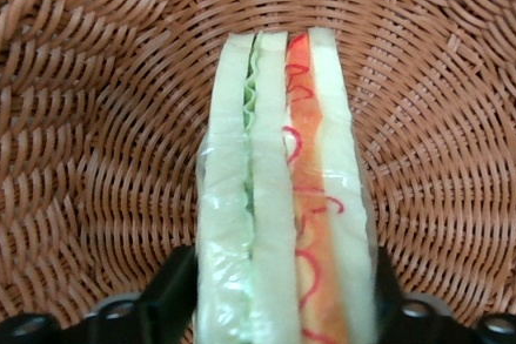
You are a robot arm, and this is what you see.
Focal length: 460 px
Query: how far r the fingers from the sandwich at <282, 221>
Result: roughly 34 millimetres
